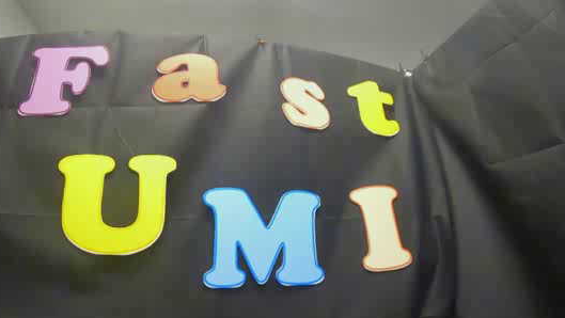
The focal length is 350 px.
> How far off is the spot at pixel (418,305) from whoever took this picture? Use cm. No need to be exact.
around 96 centimeters
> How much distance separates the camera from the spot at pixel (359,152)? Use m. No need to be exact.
around 1.18 meters
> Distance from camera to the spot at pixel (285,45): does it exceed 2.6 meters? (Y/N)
N
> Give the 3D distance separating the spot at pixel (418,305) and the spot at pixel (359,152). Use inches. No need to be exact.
around 23 inches
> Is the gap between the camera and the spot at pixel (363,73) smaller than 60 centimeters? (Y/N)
N
